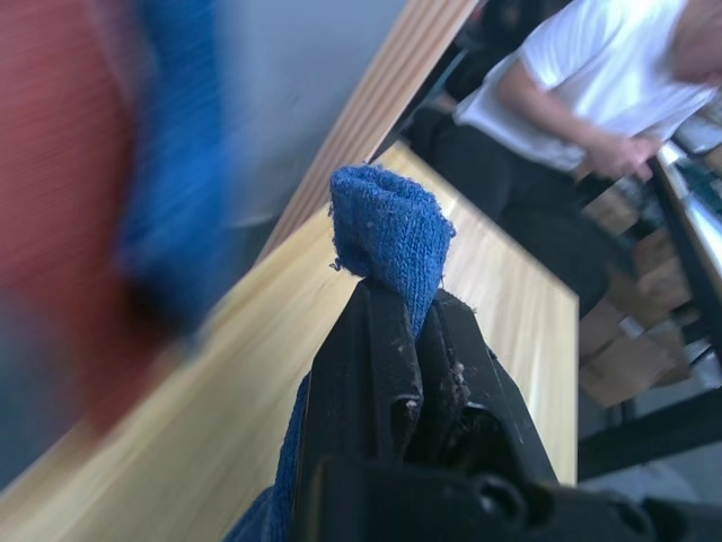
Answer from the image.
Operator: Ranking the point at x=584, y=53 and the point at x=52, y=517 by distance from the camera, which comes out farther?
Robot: the point at x=584, y=53
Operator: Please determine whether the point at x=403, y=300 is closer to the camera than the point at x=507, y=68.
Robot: yes
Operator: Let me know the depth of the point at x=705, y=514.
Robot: about 55 mm
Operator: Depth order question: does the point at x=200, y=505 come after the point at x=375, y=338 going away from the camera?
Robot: yes
